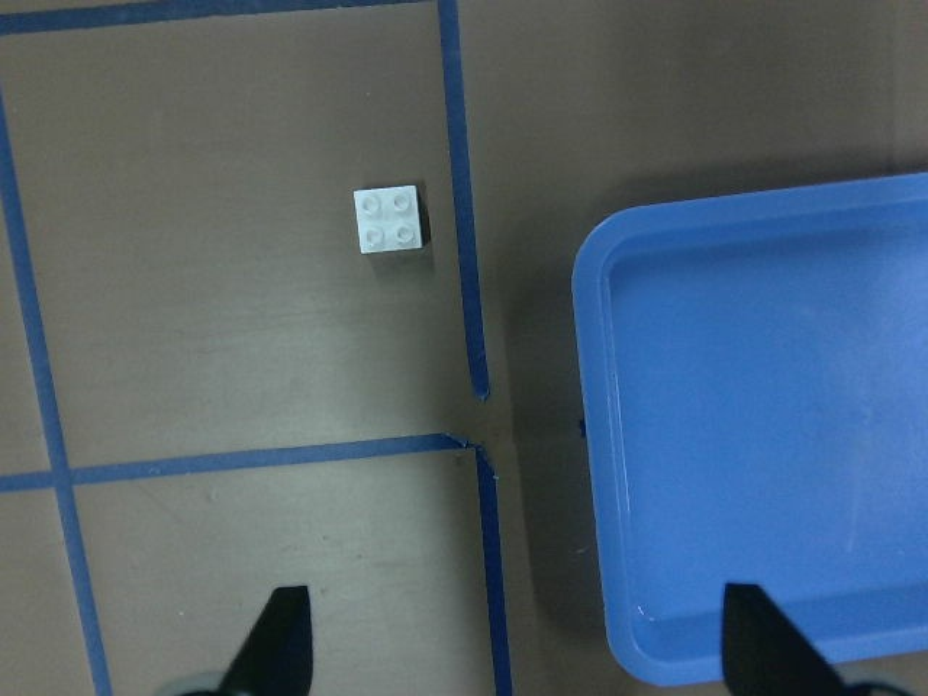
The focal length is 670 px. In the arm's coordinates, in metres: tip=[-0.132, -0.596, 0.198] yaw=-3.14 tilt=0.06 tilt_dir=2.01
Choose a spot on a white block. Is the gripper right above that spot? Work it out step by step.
White block: at (387, 210)
Spot straight below the gripper: (481, 396)
Offset right in the picture ~ -0.048 m
Offset up in the picture ~ 0.099 m
Picture right, in the arm's axes = (cos(yaw), sin(yaw)) = (cos(-3.14), sin(-3.14)) = (-1.000, -0.002)
Picture up, in the arm's axes = (-sin(yaw), cos(yaw)) = (0.002, -1.000)
Move = offset right * picture right + offset up * picture up = -0.048 * (-1.000, -0.002) + 0.099 * (0.002, -1.000) = (0.048, -0.099) m
New position = tip + move = (-0.132, -0.596) + (0.048, -0.099) = (-0.084, -0.695) m
Distance to move = sqrt(0.048**2 + (-0.099)**2) = 0.110 m
Lined up (within 0.02 m)? 0.110 >= 0.02, so no
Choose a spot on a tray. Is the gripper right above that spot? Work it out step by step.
Tray: at (751, 325)
Spot straight below the gripper: (481, 396)
Offset right in the picture ~ 0.145 m
Offset up in the picture ~ 0.038 m
Picture right, in the arm's axes = (cos(yaw), sin(yaw)) = (cos(-3.14), sin(-3.14)) = (-1.000, -0.002)
Picture up, in the arm's axes = (-sin(yaw), cos(yaw)) = (0.002, -1.000)
Move = offset right * picture right + offset up * picture up = 0.145 * (-1.000, -0.002) + 0.038 * (0.002, -1.000) = (-0.145, -0.038) m
New position = tip + move = (-0.132, -0.596) + (-0.145, -0.038) = (-0.277, -0.634) m
Distance to move = sqrt((-0.145)**2 + (-0.038)**2) = 0.150 m
Lined up (within 0.02 m)? 0.150 >= 0.02, so no
